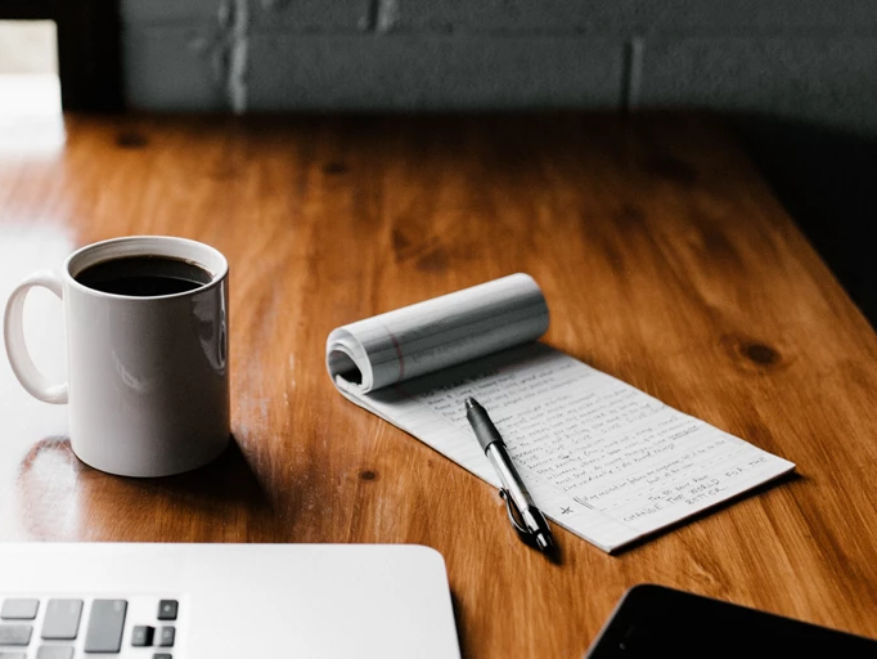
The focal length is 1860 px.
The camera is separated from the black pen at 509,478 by 79.6 centimeters.
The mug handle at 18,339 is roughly 3.3 centimeters across.
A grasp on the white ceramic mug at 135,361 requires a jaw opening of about 8.4 centimeters.
